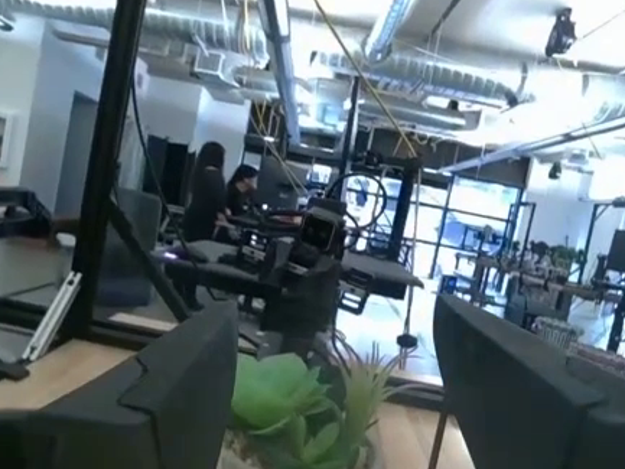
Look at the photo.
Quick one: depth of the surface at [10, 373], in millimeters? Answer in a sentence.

From where the picture was taken, the surface at [10, 373] is about 576 mm away.

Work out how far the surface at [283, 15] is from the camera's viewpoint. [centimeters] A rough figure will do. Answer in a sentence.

The camera is separated from the surface at [283, 15] by 333 cm.

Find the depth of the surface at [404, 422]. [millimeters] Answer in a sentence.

The estimated depth of the surface at [404, 422] from the camera is 695 mm.

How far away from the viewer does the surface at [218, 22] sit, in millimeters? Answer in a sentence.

The surface at [218, 22] is at a depth of 4513 mm.

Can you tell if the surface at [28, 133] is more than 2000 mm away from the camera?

yep

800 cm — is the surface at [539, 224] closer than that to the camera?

yep

